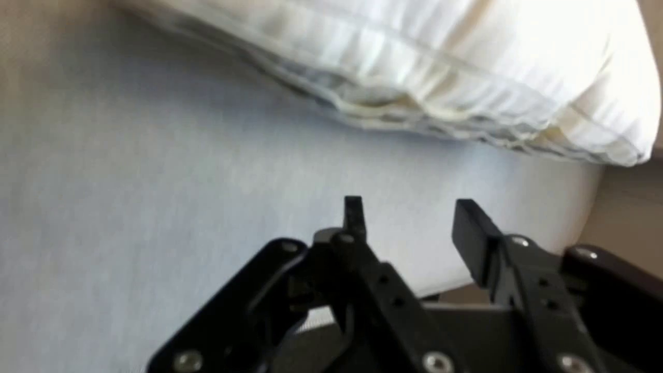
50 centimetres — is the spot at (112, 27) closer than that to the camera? Yes.
